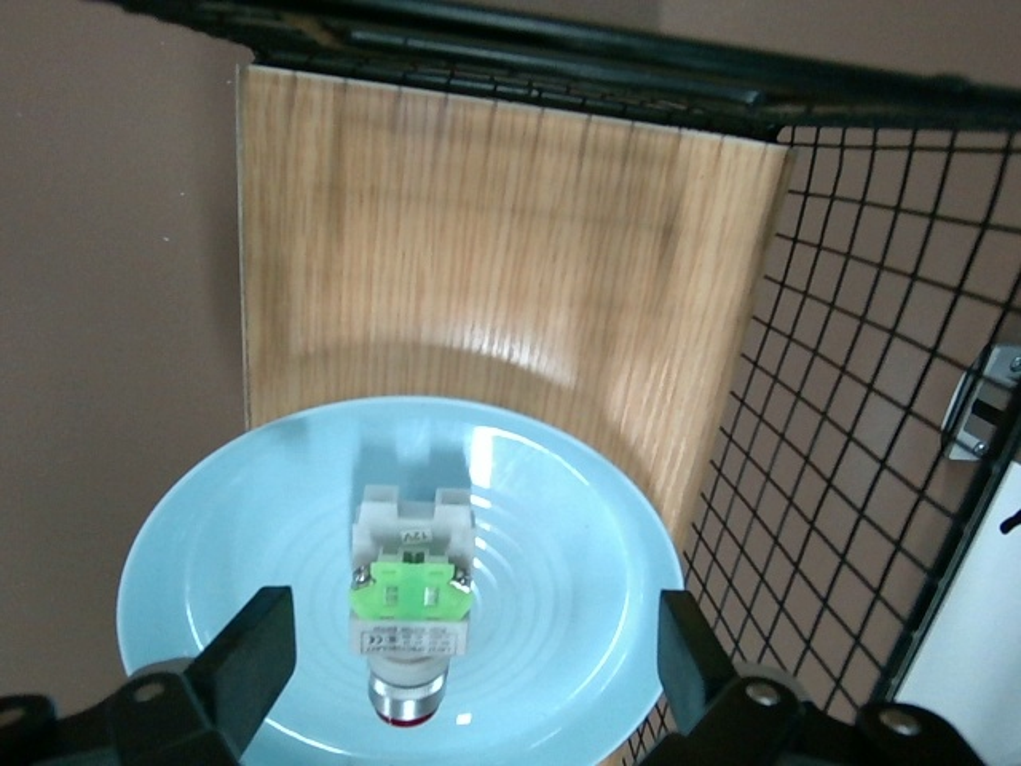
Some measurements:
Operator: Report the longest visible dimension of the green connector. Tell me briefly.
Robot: I'd put the green connector at 3.5 centimetres.
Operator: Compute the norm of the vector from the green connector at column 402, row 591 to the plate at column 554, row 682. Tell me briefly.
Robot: The distance is about 9.3 centimetres.
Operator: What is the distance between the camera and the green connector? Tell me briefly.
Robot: It's 18.4 centimetres away.
